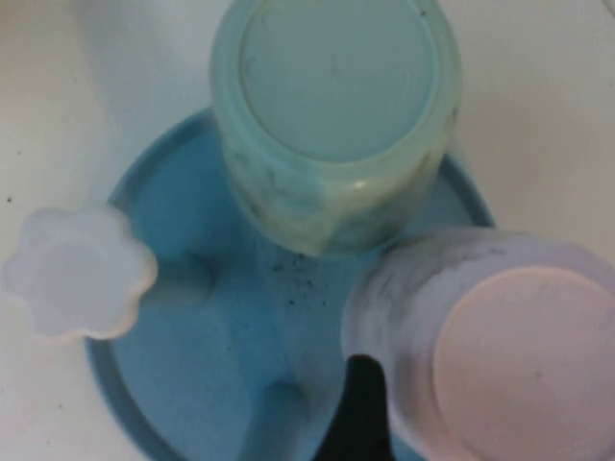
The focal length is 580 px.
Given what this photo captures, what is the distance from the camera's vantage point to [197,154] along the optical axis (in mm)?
284

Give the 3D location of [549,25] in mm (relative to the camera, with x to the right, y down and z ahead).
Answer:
(122, -109, 295)

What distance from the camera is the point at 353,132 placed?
0.147m

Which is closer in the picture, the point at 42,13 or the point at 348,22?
the point at 348,22

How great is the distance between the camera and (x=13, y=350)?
27.8cm

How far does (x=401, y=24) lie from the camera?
0.148 meters

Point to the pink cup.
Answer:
(519, 369)

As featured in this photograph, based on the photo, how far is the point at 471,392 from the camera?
12.4 centimetres

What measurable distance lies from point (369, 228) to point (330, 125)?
0.042 metres

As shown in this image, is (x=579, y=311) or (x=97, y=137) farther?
(x=97, y=137)

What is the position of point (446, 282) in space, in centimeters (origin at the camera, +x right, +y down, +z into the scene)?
(3.2, 0.9, 13.3)

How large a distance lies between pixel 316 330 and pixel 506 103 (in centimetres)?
14.7

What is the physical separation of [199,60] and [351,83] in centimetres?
17.1

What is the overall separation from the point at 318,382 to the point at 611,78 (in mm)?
208

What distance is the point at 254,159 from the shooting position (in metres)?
0.153

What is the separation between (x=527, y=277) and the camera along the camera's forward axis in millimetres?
125

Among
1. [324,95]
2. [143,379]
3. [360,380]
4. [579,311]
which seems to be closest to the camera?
[360,380]

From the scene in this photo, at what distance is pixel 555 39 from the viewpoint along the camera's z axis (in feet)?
0.964
